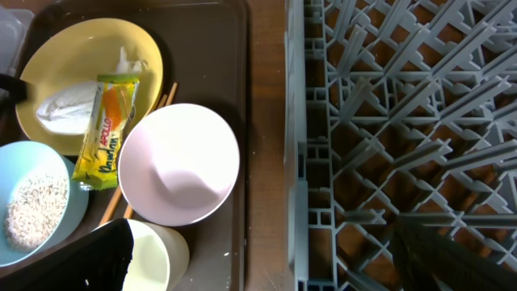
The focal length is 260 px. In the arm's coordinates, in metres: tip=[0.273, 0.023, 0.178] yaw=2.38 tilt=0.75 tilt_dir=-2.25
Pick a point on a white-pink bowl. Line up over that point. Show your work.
White-pink bowl: pixel (178, 162)
Where the gripper would land: (271, 234)
Offset right in the picture ≈ -0.100 m
Offset up in the picture ≈ 0.075 m
Picture right, in the arm's axes = (cos(yaw), sin(yaw)) = (cos(2.38), sin(2.38)) = (-0.724, 0.690)
Picture up, in the arm's axes = (-sin(yaw), cos(yaw)) = (-0.690, -0.724)
Move = offset right × picture right + offset up × picture up = -0.100 × (-0.724, 0.690) + 0.075 × (-0.690, -0.724) = (0.021, -0.123) m
Target = tip + move = (0.273, 0.023) + (0.021, -0.123) = (0.294, -0.100) m
Distance to move = √(0.021² + (-0.123)²) = 0.125 m
Lined up before the move (within 0.02 m)? 0.125 ≥ 0.02, so no
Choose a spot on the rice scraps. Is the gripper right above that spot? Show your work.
Rice scraps: pixel (32, 205)
Where the gripper would land: (271, 234)
Offset right in the picture ≈ -0.258 m
Offset up in the picture ≈ 0.027 m
Picture right, in the arm's axes = (cos(yaw), sin(yaw)) = (cos(2.38), sin(2.38)) = (-0.724, 0.690)
Picture up, in the arm's axes = (-sin(yaw), cos(yaw)) = (-0.690, -0.724)
Move = offset right × picture right + offset up × picture up = -0.258 × (-0.724, 0.690) + 0.027 × (-0.690, -0.724) = (0.168, -0.198) m
Target = tip + move = (0.273, 0.023) + (0.168, -0.198) = (0.441, -0.175) m
Distance to move = √(0.168² + (-0.198)²) = 0.260 m
Lined up (within 0.02 m)? 0.260 ≥ 0.02, so no
